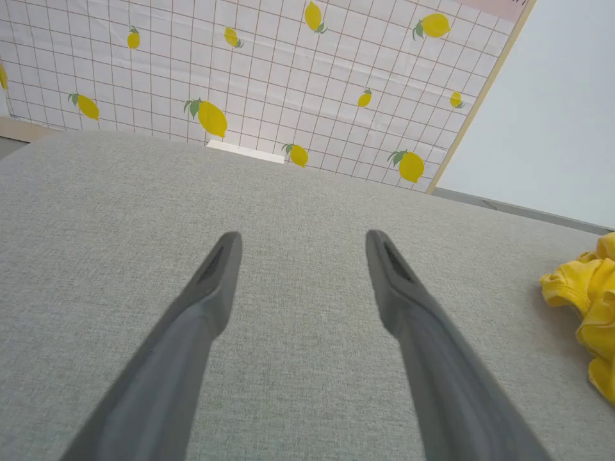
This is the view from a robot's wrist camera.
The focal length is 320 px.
point [509, 85] distance from viewpoint (inches):
39.6
d(point [244, 146], point [163, 71]) (inches):
11.1
the lemon-patterned grid panel near [266, 64] camera range (inches):
30.1
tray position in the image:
Not found.
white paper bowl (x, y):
Not visible.
